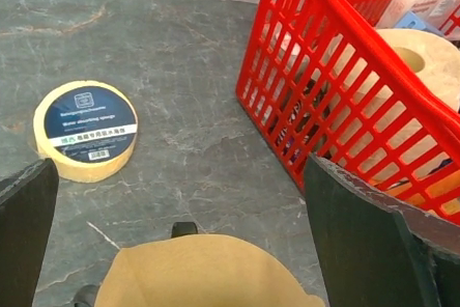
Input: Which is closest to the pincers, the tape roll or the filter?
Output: filter
